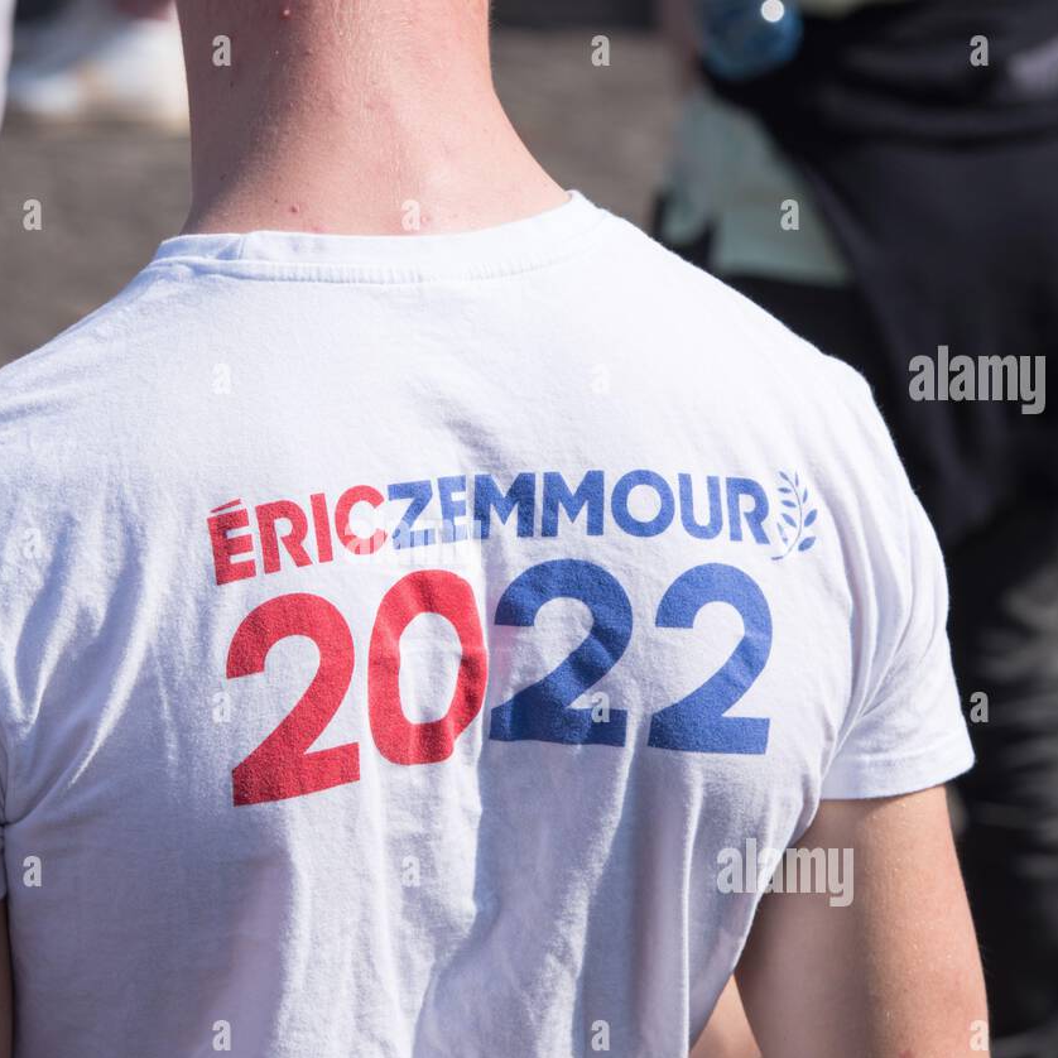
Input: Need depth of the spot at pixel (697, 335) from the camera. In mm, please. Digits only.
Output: 1246
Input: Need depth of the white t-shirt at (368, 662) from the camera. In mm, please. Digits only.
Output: 1223
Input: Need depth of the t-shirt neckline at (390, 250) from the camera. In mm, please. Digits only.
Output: 1217
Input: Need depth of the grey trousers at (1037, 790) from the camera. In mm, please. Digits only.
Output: 2198
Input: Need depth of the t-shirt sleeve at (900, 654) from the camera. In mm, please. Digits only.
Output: 1296
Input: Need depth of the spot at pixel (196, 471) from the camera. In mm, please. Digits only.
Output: 1188
